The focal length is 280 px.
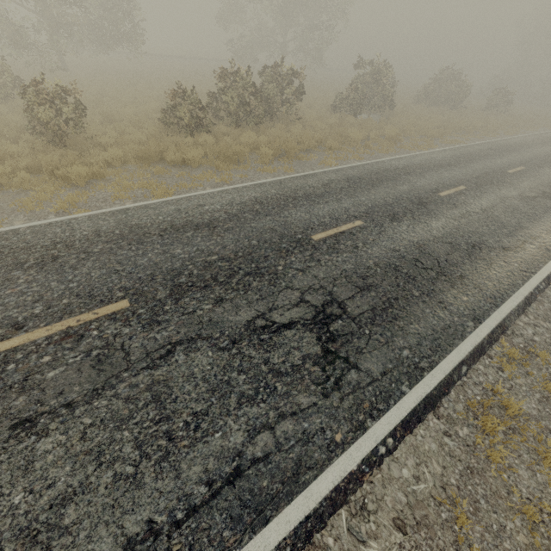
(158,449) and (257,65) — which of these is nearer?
(158,449)

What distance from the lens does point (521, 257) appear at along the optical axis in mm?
6941

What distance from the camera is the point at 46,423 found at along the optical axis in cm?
310

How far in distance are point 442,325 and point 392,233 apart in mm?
2910

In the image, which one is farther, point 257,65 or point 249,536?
point 257,65

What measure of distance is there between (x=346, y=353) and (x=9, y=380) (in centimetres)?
447

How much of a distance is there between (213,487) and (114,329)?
2574mm

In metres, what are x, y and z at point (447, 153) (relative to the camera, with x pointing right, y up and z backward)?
(8.75, 6.20, -14.03)

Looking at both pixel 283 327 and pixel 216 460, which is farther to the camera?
pixel 283 327

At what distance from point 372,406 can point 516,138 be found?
967 inches

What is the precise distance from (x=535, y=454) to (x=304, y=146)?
12.4 meters

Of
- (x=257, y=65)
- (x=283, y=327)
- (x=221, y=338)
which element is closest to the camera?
(x=221, y=338)

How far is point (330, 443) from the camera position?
3.30 metres

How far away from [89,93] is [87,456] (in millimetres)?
21384

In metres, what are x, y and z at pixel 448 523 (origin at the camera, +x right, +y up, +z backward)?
(1.86, -2.67, -2.97)

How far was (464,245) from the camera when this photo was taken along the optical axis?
23.1 feet

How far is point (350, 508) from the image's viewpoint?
117 inches

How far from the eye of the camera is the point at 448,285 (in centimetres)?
577

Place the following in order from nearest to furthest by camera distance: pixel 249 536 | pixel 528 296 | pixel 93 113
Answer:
pixel 249 536 → pixel 528 296 → pixel 93 113

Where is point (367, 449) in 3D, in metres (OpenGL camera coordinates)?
(1.10, -2.09, -3.30)

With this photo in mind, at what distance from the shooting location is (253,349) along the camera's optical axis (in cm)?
411

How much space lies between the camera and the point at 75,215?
6.57 meters

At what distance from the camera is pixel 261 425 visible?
334 cm
